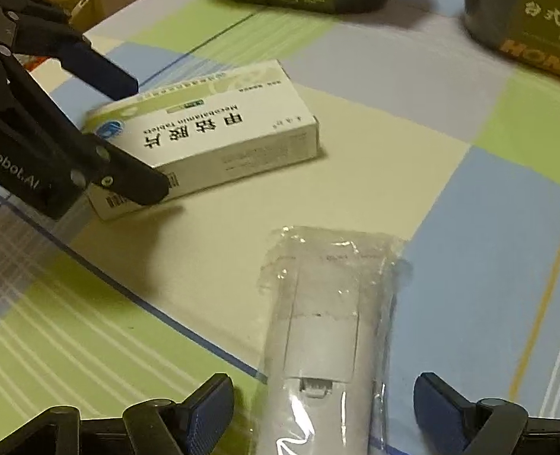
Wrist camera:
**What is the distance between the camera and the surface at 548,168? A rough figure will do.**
Approximately 23 cm

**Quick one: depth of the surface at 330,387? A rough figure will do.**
Approximately 15 cm

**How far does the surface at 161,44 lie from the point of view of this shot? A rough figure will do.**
Approximately 34 cm

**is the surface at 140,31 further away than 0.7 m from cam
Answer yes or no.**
No

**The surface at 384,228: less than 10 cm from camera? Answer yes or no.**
No

